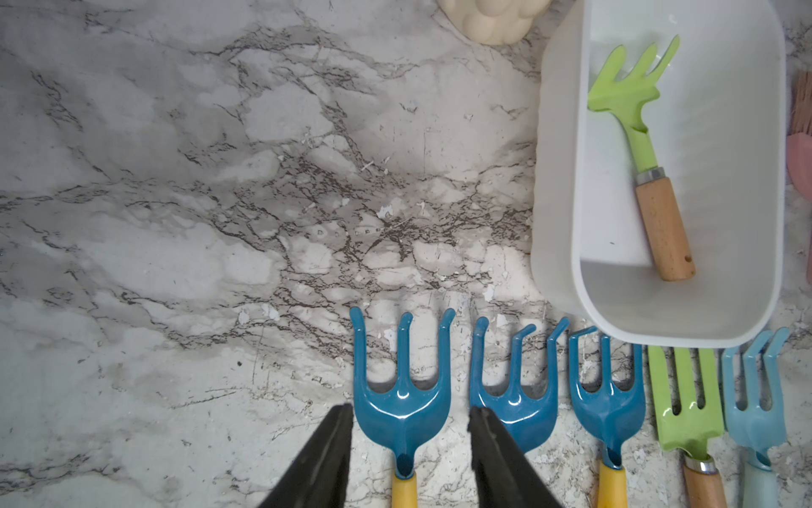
<question>Which side, right or left, should the arm veer to avoid clipping the light green hand rake seen at (632,105)?</question>
<answer>left</answer>
<question>Pushing the white storage box seen at (724,176) rightward: does that bring it nearer the image centre?</question>
<answer>no</answer>
